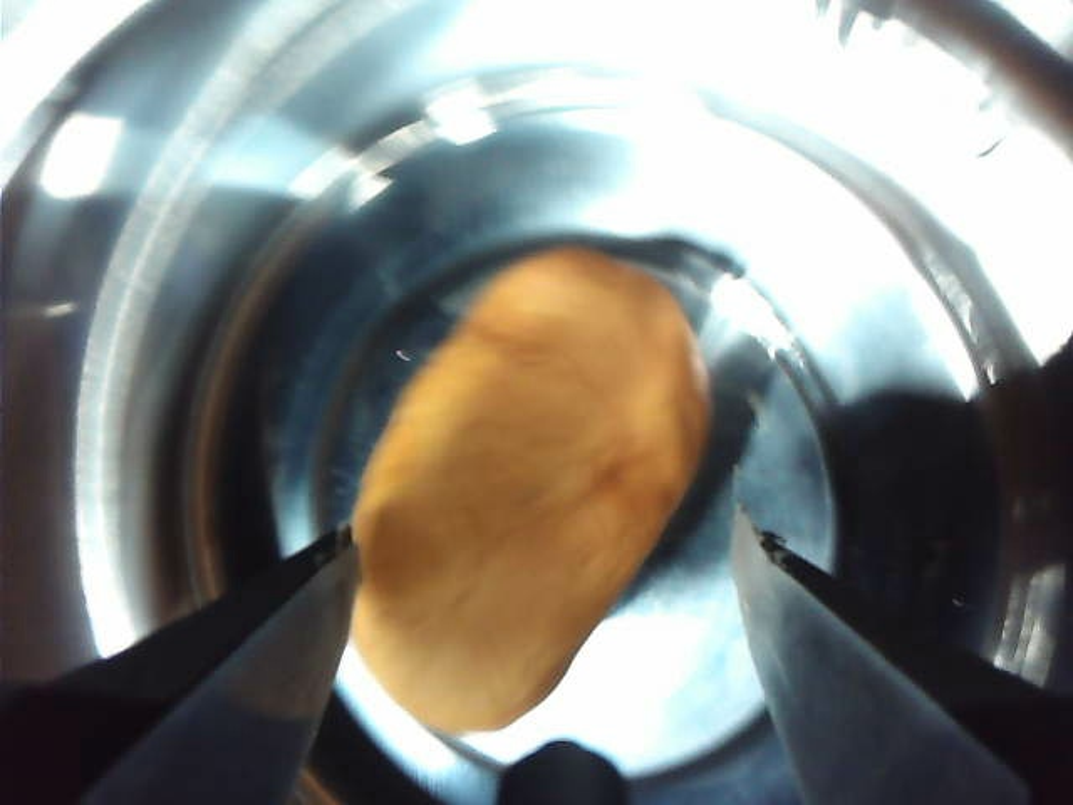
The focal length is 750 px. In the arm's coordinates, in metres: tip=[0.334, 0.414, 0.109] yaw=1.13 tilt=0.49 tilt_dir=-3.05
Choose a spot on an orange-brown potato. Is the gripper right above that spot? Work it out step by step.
Orange-brown potato: pixel (527, 487)
Where the gripper would land: (549, 546)
Offset right in the picture ≈ 0.000 m
Offset up in the picture ≈ 0.011 m
Picture right, in the arm's axes = (cos(yaw), sin(yaw)) = (cos(1.13), sin(1.13)) = (0.427, 0.904)
Picture up, in the arm's axes = (-sin(yaw), cos(yaw)) = (-0.904, 0.427)
Move = offset right × picture right + offset up × picture up = 0.000 × (0.427, 0.904) + 0.011 × (-0.904, 0.427) = (-0.010, 0.005) m
Target = tip + move = (0.334, 0.414) + (-0.010, 0.005) = (0.324, 0.419) m
Distance to move = √((-0.010)² + 0.005²) = 0.011 m
Lined up (within 0.02 m)? 0.011 < 0.02, so yes
